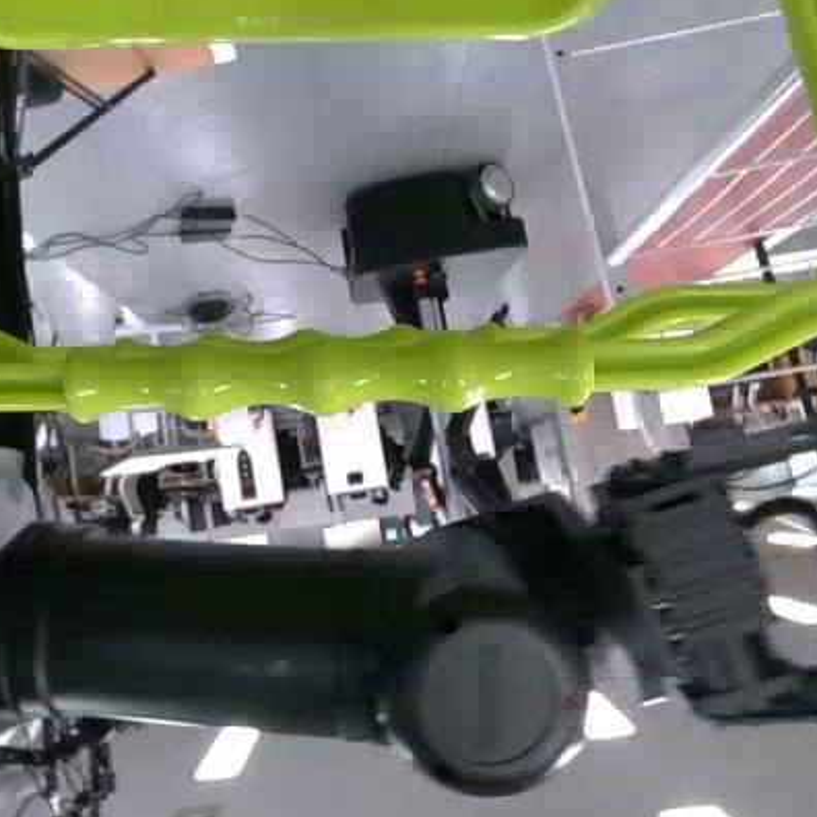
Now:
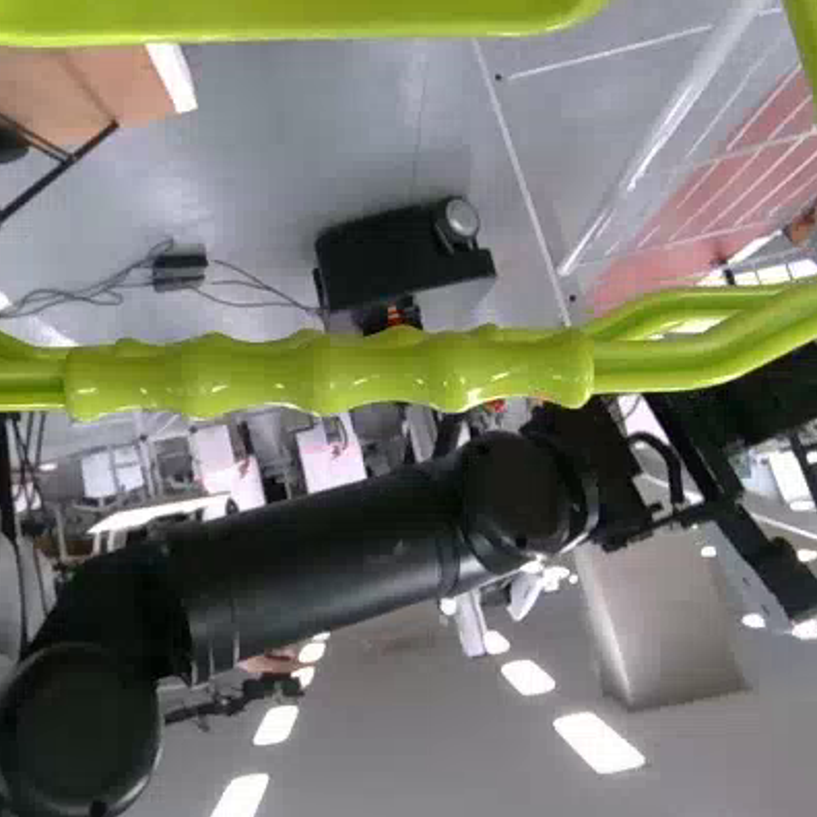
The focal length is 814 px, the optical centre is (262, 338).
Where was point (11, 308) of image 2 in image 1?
[37, 250]
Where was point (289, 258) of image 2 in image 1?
[318, 217]
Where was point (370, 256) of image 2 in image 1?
[400, 220]
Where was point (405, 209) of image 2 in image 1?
[438, 173]
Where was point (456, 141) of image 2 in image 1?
[497, 107]
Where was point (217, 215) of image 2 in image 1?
[247, 170]
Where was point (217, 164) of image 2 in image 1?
[251, 117]
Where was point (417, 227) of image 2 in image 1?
[450, 193]
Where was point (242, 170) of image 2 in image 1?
[276, 125]
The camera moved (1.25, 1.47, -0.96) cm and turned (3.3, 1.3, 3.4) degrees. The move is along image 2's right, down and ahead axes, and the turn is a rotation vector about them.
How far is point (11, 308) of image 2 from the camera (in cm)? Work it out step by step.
Match in image 1: (37, 250)
Lens distortion: small
With the camera's turn undone = (37, 250) rotated by (-3.3, -1.3, -3.4) degrees = (15, 311)
Disparity in x = 15 - 11 = 4 px, too small to triangulate
Depth by eye ≈ 299.9 cm
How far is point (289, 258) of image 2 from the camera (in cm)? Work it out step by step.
Match in image 1: (318, 217)
Lens distortion: small
With the camera's turn undone = (318, 217) rotated by (-3.3, -1.3, -3.4) degrees = (293, 262)
Disparity in x = 293 - 289 = 4 px, too small to triangulate
Depth by eye ≈ 302.2 cm
